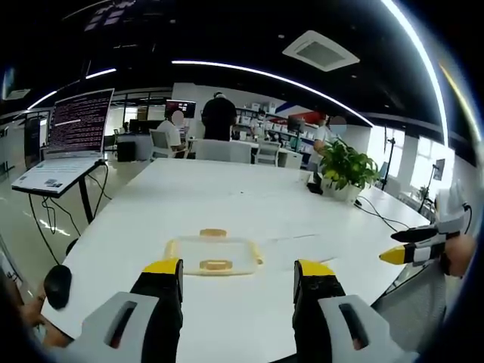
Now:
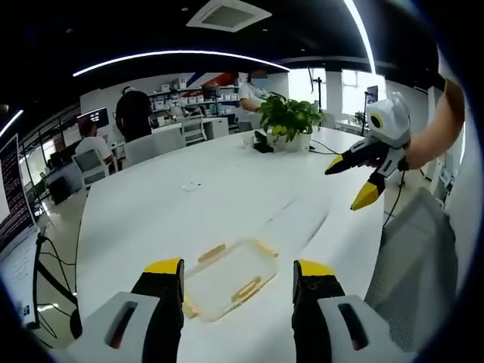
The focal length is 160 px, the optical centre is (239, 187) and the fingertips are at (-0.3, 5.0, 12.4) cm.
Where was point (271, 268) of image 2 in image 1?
[250, 268]
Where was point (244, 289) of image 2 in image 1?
[215, 262]
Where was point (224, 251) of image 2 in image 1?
[223, 238]
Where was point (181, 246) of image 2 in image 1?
[197, 223]
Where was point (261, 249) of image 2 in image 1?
[251, 252]
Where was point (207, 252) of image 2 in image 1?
[209, 229]
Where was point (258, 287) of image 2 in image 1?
[229, 272]
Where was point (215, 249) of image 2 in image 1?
[217, 230]
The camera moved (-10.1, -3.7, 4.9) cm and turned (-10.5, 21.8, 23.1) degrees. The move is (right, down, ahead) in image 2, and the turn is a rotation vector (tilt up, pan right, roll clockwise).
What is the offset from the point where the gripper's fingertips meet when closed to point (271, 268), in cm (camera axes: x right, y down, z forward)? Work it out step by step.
In image 1: (250, 268)
Lens distortion: large, but it mostly cancels out here
Without the rotation = (250, 268) rotated by (10.5, -21.8, -23.1) degrees = (215, 237)
Disparity in x = 215 - 271 = -56 px
Pixels from centre = 215 - 239 = -24 px
Depth = (focal length · move right - pixels from centre · move ahead) / disparity = (160 · (-10.1) - (-24) · 4.9) / (-56) = (-1616 - (-117.6)) / (-56) = -1498.4 / (-56) = 26.8 cm
Right of the camera ≈ 5.9 cm
Down from the camera ≈ 15.3 cm
Offset = (right, down, depth) - fingertips = (5.9, 15.3, 26.8) - (-0.3, 5.0, 12.4) = (6.2, 10.3, 14.4) cm
Between the fingers? no
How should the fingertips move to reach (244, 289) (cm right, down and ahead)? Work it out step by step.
In image 1: (215, 262)
Lens distortion: large, but it mostly cancels out here
Without the rotation = (215, 262) rotated by (10.5, -21.8, -23.1) degrees = (180, 250)
Disparity in x = 180 - 244 = -64 px
Pixels from centre = 180 - 239 = -59 px
Depth = (focal length · move right - pixels from centre · move ahead) / disparity = (160 · (-10.1) - (-59) · 4.9) / (-64) = (-1616 - (-289.1)) / (-64) = -1326.9 / (-64) = 20.7 cm
Right of the camera ≈ 0.8 cm
Down from the camera ≈ 15.4 cm
Offset = (right, down, depth) - fingertips = (0.8, 15.4, 20.7) - (-0.3, 5.0, 12.4) = (1.1, 10.4, 8.3) cm
Between the fingers? no
